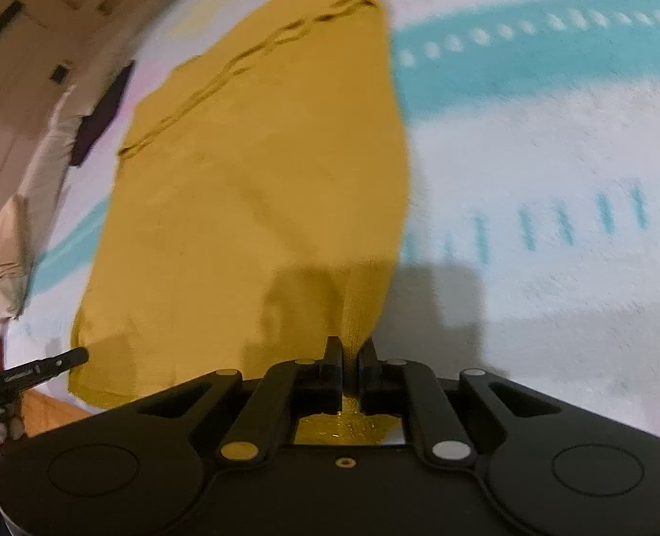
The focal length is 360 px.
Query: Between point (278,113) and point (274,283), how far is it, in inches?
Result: 5.6 inches
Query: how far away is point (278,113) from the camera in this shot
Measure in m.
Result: 0.261 metres
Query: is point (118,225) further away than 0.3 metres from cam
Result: Yes
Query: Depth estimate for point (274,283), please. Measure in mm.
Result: 205 millimetres
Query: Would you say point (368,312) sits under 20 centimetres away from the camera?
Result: Yes
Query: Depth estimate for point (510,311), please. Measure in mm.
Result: 136 millimetres
